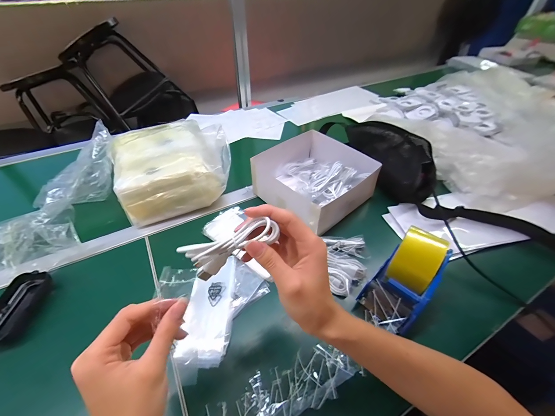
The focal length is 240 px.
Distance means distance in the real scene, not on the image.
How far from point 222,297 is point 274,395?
0.505ft

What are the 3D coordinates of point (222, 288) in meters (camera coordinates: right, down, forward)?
(-0.091, 0.136, 0.410)

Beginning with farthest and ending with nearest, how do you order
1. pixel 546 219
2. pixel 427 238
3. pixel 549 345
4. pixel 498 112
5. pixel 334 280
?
pixel 549 345
pixel 498 112
pixel 546 219
pixel 334 280
pixel 427 238

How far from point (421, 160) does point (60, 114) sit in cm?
160.8

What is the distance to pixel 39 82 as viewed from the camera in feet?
3.608

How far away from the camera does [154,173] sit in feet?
1.515

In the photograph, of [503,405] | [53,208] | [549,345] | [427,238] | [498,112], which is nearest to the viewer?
[503,405]

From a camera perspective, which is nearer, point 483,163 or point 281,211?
point 281,211

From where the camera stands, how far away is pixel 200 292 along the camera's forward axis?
409 millimetres

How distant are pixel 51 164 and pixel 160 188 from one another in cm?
159.2

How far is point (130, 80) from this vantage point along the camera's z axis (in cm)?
132.9

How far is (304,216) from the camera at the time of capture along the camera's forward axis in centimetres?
47.4

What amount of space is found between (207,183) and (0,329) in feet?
1.243

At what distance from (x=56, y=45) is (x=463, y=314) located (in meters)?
2.293

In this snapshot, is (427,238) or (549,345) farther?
(549,345)

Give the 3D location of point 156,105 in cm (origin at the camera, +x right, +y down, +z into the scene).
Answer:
(-74.2, -62.7, 149.9)

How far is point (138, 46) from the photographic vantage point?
4.555 ft

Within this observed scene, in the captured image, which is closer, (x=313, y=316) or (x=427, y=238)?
(x=313, y=316)

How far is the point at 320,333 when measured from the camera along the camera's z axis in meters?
0.246

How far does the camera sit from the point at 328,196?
51.9 cm

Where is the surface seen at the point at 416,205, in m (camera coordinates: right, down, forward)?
(0.298, -0.006, 0.524)

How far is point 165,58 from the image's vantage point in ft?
4.734

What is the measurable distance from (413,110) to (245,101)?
57.8 cm
